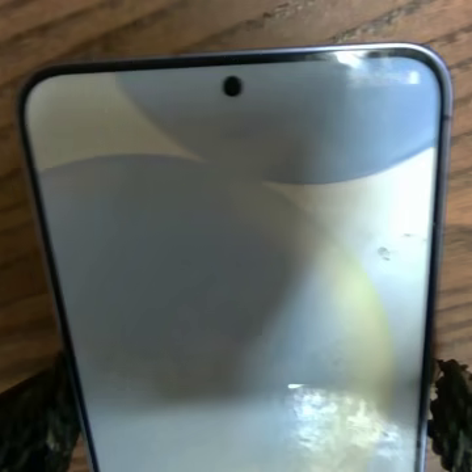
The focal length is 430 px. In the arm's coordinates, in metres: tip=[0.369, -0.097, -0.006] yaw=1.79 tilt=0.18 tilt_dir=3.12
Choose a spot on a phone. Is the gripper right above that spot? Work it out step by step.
Phone: at (237, 169)
Spot straight below the gripper: (259, 387)
Offset right in the image ≈ -0.004 m
Offset up in the image ≈ 0.049 m
Image right, in the arm's axes = (cos(yaw), sin(yaw)) = (cos(1.79), sin(1.79)) = (-0.217, 0.976)
Image up, in the arm's axes = (-sin(yaw), cos(yaw)) = (-0.976, -0.217)
Move = offset right × image right + offset up × image up = -0.004 × (-0.217, 0.976) + 0.049 × (-0.976, -0.217) = (-0.047, -0.015) m
Goal = tip + move = (0.369, -0.097) + (-0.047, -0.015) = (0.322, -0.112) m
Length of the move = √((-0.047)² + (-0.015)²) = 0.049 m
Lined up (within 0.02 m)? 0.049 ≥ 0.02, so no
